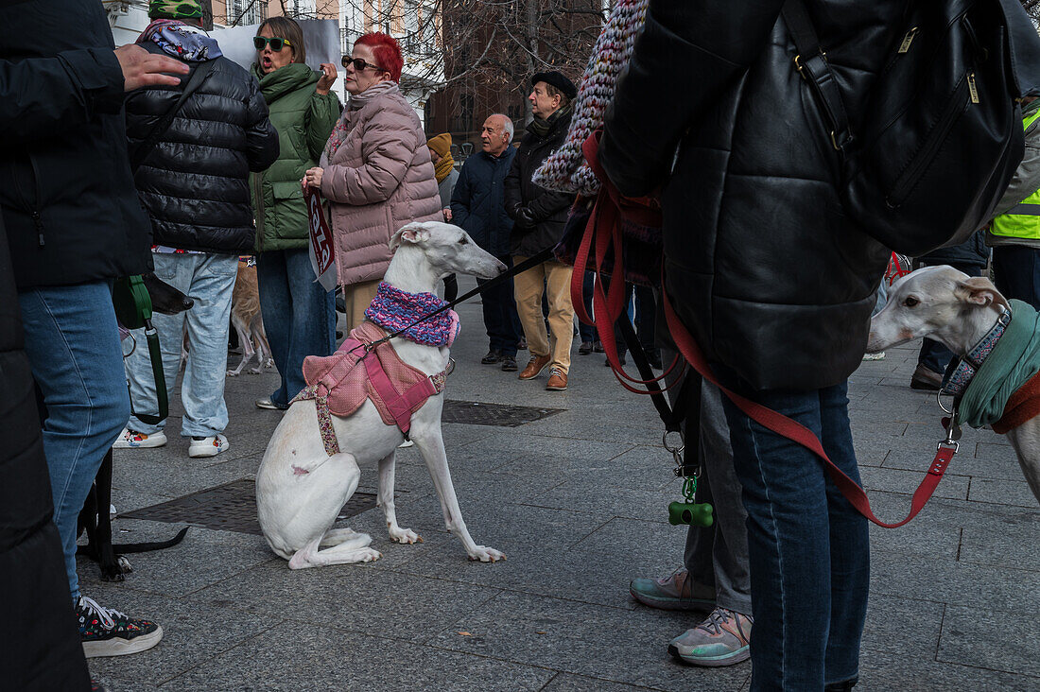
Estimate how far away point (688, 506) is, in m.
2.734
